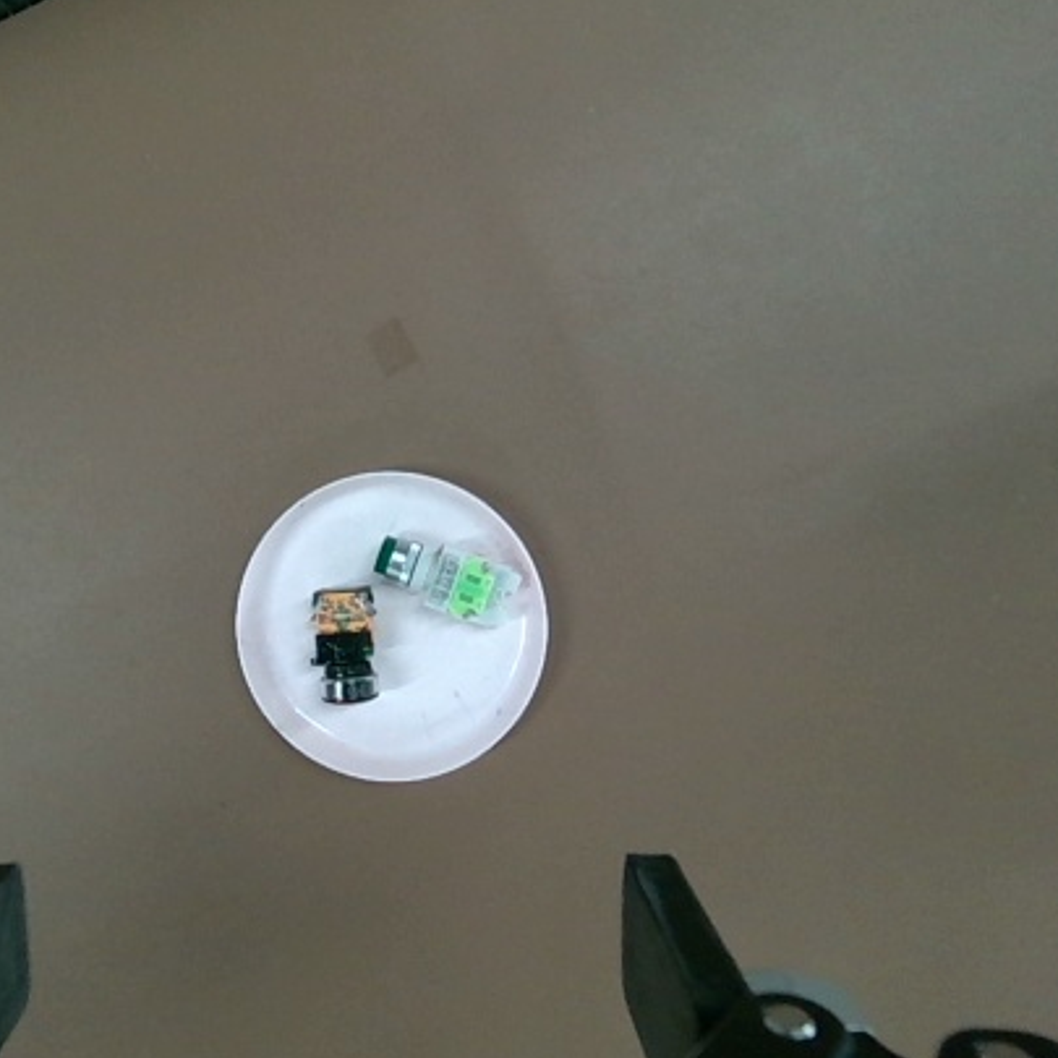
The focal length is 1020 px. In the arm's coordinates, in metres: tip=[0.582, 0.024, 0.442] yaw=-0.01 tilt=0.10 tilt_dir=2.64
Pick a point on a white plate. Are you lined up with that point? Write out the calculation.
White plate: at (458, 683)
Where the gripper would land: (441, 577)
Offset right in the image ≈ 0.008 m
Offset up in the image ≈ -0.065 m
Image right, in the arm's axes = (cos(yaw), sin(yaw)) = (cos(-0.01), sin(-0.01)) = (1.000, -0.010)
Image up, in the arm's axes = (-sin(yaw), cos(yaw)) = (0.010, 1.000)
Move = offset right × image right + offset up × image up = 0.008 × (1.000, -0.010) + (-0.065) × (0.010, 1.000) = (0.007, -0.065) m
Goal = tip + move = (0.582, 0.024) + (0.007, -0.065) = (0.589, -0.041) m
Length of the move = √(0.007² + (-0.065)²) = 0.065 m
Lined up (within 0.02 m)? 0.065 ≥ 0.02, so no
